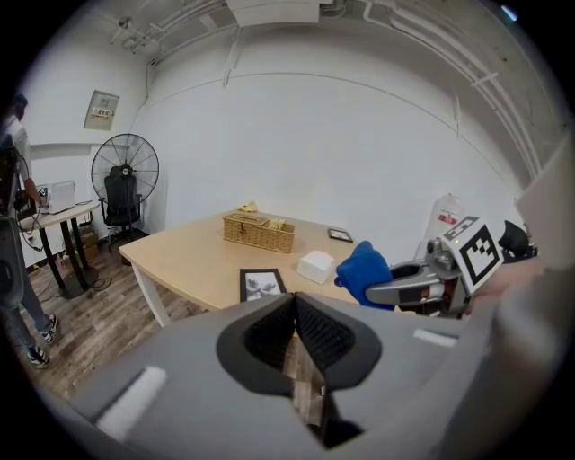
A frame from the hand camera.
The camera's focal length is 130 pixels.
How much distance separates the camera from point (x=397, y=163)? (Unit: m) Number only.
0.916
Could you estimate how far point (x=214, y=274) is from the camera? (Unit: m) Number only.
0.336
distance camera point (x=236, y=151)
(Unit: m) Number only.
1.120
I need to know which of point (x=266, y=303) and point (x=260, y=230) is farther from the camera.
point (x=260, y=230)
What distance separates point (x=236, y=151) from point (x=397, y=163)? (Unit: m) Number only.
1.452
